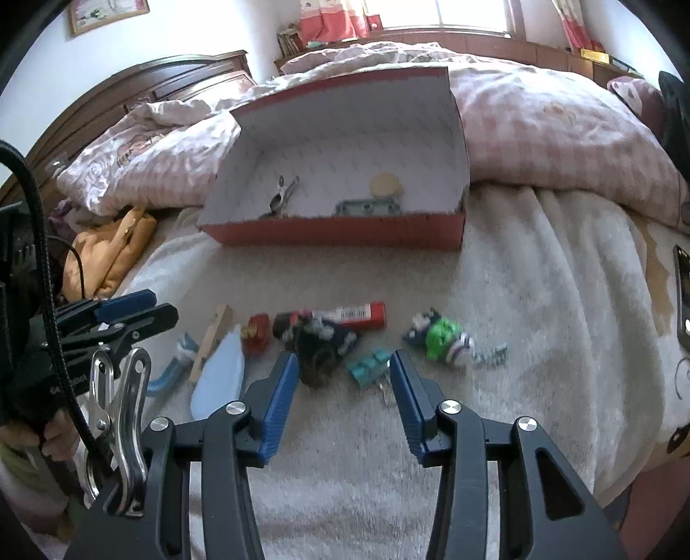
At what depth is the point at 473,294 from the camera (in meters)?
0.179

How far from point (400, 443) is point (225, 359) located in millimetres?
133

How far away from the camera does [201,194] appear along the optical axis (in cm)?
37.1

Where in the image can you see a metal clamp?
(120, 413)

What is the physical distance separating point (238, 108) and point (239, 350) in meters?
0.299

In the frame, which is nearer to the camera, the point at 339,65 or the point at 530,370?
the point at 530,370

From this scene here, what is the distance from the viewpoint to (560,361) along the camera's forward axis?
12.1cm

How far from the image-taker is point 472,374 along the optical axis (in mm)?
143

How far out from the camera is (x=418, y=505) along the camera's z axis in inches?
3.96

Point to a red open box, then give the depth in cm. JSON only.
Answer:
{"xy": [337, 234], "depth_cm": 22.4}

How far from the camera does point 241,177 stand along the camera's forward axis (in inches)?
12.64

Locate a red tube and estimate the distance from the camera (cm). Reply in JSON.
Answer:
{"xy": [345, 316], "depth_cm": 17.9}

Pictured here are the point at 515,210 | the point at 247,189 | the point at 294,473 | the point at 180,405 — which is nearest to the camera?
the point at 294,473

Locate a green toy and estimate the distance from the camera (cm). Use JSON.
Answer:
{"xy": [439, 336], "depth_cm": 14.7}

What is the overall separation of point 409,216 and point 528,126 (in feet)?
0.690

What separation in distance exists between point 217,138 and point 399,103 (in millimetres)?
367

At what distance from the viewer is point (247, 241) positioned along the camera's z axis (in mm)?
274

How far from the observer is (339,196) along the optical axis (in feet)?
0.874

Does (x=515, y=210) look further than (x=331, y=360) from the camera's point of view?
Yes

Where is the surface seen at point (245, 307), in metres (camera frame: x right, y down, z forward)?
(-0.088, 0.016, 0.224)

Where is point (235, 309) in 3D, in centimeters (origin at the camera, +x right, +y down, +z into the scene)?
(-10.0, 1.8, 22.6)
